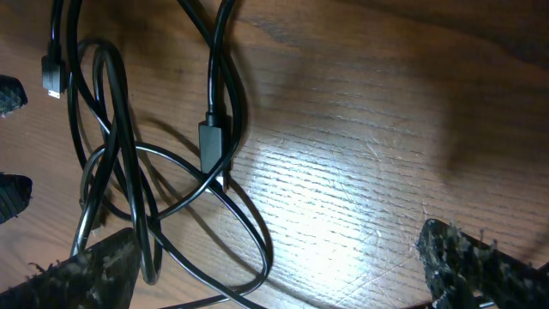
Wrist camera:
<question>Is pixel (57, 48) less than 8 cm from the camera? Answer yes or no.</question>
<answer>No</answer>
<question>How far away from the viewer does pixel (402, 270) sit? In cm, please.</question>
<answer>Approx. 12.9 cm</answer>
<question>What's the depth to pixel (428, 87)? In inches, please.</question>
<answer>Approx. 4.0 in</answer>
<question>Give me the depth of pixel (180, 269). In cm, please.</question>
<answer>Approx. 18.7 cm</answer>
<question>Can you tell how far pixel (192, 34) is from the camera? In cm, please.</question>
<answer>Approx. 13.0 cm</answer>
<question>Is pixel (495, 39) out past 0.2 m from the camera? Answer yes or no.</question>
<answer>No</answer>
